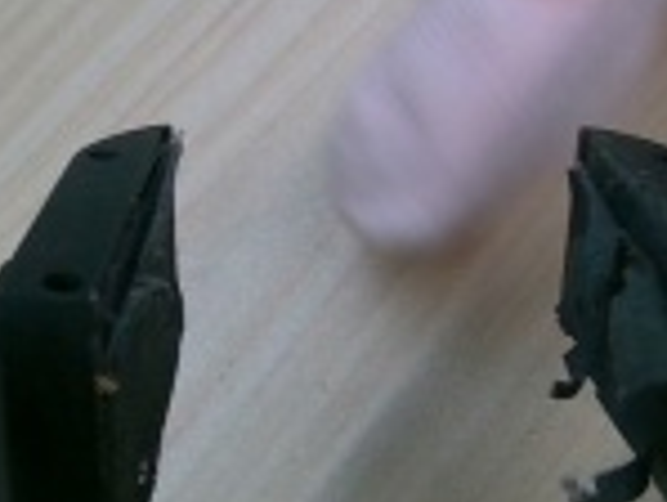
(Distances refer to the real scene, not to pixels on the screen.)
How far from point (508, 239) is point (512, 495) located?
0.037 m

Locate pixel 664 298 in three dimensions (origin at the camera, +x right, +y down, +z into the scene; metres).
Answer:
(0.029, 0.004, 0.087)

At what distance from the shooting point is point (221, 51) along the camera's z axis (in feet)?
0.559

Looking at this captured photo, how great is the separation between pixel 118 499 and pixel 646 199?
53mm

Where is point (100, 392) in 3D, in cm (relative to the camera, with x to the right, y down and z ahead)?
(-1.8, 1.1, 7.5)

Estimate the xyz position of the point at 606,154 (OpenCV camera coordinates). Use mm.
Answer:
(27, -10, 99)

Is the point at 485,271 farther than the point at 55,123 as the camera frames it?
No

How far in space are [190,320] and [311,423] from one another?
0.025 m

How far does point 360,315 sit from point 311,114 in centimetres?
3.6

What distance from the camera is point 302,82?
0.540ft

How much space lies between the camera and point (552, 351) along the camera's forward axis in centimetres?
14.2

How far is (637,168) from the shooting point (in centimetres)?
9.5

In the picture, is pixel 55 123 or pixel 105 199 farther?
pixel 55 123

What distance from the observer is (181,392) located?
150mm

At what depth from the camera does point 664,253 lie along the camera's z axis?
0.284ft

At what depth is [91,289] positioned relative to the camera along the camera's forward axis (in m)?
0.074

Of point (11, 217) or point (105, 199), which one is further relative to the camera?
point (11, 217)

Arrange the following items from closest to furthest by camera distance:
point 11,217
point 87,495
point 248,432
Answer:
point 87,495 < point 248,432 < point 11,217

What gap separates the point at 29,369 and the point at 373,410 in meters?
0.077

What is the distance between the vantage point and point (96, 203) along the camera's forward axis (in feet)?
0.285

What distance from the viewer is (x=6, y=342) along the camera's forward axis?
0.241 ft

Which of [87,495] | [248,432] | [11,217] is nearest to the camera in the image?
[87,495]

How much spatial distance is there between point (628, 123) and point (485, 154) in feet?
0.075
